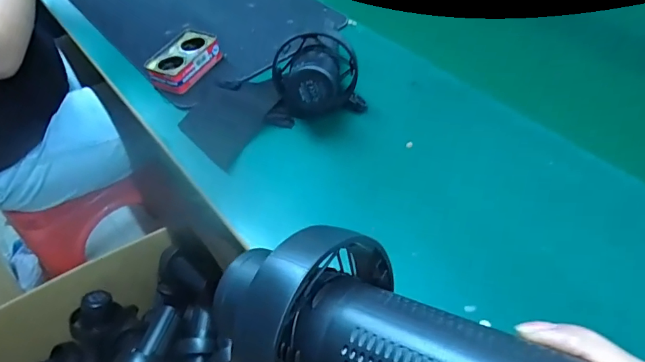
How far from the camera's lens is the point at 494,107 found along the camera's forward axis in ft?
1.765

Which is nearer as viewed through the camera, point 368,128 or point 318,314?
point 318,314

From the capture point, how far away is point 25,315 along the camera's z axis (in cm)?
87.8

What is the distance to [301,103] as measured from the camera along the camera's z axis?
0.493 metres

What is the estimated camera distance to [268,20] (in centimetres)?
68.4

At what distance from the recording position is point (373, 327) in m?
0.187

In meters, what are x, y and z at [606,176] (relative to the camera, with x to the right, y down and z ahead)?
(0.288, -0.004, 0.447)

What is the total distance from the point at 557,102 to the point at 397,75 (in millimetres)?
1014

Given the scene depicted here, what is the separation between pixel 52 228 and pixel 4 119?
0.228 metres

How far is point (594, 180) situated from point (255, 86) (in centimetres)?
40.8

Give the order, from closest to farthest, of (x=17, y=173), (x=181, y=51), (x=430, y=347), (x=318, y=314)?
(x=430, y=347) → (x=318, y=314) → (x=181, y=51) → (x=17, y=173)

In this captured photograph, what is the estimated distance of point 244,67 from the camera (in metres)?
0.617

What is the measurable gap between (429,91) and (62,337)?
915 mm

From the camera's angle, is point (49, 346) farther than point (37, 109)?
Yes

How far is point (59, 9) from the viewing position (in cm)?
79.1

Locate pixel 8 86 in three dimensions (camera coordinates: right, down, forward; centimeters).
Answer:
(-53.7, -16.1, 75.3)

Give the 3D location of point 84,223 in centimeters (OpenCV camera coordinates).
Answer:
(-49.2, 8.8, 91.2)

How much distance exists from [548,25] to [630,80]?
318mm

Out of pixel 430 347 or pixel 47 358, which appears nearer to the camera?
pixel 430 347

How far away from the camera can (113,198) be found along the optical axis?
3.123 feet

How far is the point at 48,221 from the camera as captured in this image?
863 millimetres

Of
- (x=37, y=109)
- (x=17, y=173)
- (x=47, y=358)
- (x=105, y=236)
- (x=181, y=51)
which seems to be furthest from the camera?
(x=105, y=236)

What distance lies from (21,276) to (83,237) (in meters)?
0.496
